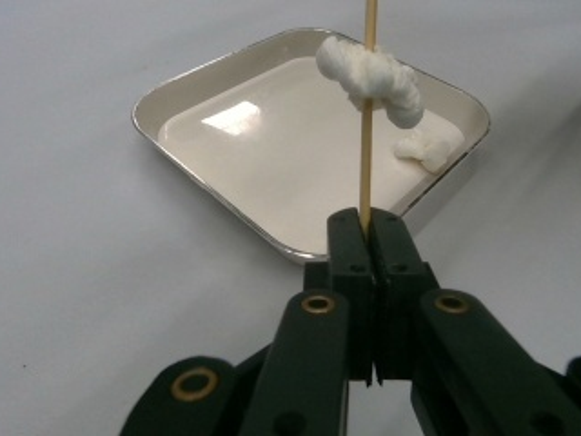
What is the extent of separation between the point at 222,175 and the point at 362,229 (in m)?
0.117

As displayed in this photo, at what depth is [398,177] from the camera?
0.199 metres

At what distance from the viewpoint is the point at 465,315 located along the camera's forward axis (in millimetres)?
65

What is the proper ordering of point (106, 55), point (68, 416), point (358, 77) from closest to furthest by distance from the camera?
point (358, 77), point (68, 416), point (106, 55)

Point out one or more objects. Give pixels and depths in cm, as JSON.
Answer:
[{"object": "tray", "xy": [209, 82], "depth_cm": 23.8}]

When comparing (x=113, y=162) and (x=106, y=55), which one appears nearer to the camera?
(x=113, y=162)

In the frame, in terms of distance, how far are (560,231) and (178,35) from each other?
0.282 meters

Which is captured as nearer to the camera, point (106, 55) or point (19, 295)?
point (19, 295)

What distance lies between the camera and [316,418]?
48mm

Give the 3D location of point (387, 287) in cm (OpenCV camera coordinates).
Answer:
(1.9, 1.4, 7.7)

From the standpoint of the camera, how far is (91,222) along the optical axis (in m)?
0.184

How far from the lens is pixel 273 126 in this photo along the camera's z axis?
22.6 cm

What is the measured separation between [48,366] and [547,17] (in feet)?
1.413

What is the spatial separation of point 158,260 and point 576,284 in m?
0.179

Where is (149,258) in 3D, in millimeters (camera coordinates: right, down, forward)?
(-59, 17, 171)

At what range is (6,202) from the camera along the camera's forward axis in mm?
193

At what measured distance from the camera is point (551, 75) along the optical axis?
268mm

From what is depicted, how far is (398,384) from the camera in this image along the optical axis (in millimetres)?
134
